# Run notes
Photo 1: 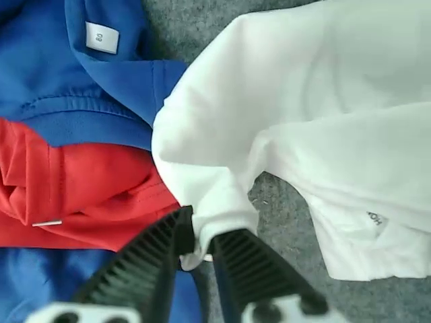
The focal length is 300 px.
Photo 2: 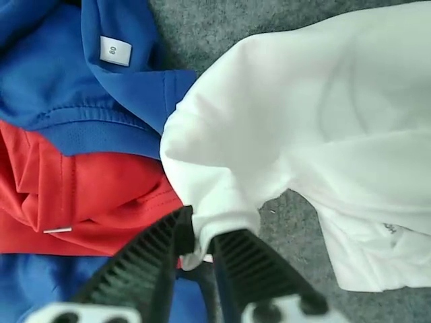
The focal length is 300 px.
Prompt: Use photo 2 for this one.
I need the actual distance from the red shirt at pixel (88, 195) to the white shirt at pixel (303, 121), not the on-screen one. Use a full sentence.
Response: The distance of the red shirt at pixel (88, 195) from the white shirt at pixel (303, 121) is about 5.1 in.

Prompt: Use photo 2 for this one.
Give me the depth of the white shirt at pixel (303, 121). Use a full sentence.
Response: Measured from the camera, the white shirt at pixel (303, 121) is 6.8 in away.

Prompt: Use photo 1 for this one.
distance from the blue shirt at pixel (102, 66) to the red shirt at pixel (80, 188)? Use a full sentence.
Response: The blue shirt at pixel (102, 66) and the red shirt at pixel (80, 188) are 2.7 in apart.

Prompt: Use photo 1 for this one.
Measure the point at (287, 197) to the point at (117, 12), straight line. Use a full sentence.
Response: The point at (117, 12) lies at a distance from the point at (287, 197) of about 6.1 in.

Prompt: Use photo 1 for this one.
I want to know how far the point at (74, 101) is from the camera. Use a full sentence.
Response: From the lens, the point at (74, 101) is about 6.3 in away.

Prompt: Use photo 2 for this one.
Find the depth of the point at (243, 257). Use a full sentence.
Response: The point at (243, 257) has a depth from the camera of 3.9 in.

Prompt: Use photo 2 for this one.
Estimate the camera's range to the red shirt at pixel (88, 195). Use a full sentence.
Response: The red shirt at pixel (88, 195) has a depth from the camera of 6.9 in.

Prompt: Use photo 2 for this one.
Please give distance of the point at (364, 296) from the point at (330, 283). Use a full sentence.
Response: The point at (330, 283) lies at a distance from the point at (364, 296) of about 0.9 in.

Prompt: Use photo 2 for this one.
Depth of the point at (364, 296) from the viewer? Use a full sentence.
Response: The camera sees the point at (364, 296) at a depth of 8.0 in.

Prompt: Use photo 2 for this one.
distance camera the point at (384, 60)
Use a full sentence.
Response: The estimated depth of the point at (384, 60) from the camera is 6.4 in.

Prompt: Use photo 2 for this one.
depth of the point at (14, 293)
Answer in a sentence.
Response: The distance from the camera to the point at (14, 293) comes out to 7.3 in.

